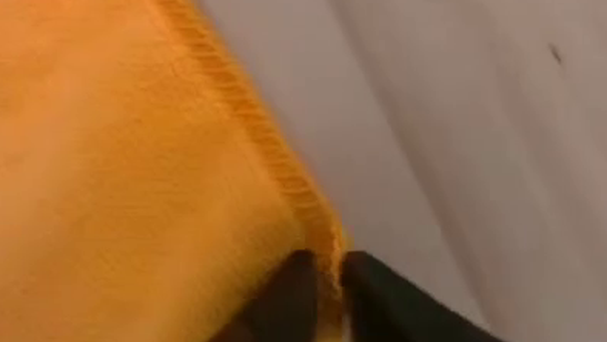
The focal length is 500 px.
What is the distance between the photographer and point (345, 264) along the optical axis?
0.100 m

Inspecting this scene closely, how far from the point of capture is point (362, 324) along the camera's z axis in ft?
0.320

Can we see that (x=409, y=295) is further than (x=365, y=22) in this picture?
No

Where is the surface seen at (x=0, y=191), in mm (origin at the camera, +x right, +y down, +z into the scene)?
(-64, 4, 103)

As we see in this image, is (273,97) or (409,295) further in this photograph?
(273,97)

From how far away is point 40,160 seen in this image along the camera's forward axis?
0.338 ft

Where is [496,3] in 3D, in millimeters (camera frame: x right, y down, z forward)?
(42, -36, 109)

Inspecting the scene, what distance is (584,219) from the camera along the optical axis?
107 mm

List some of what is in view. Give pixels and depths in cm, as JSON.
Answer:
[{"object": "orange towel", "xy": [31, 168], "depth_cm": 10.3}]

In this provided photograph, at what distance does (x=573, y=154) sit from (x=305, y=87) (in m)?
0.059

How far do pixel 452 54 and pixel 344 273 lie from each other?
0.052 meters

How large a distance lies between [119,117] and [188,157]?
0.017 m

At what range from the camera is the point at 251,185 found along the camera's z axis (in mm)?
103

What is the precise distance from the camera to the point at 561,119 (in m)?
0.108

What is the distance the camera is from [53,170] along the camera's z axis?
0.103 m

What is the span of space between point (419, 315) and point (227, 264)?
1.68 inches

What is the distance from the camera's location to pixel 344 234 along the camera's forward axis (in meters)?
0.105
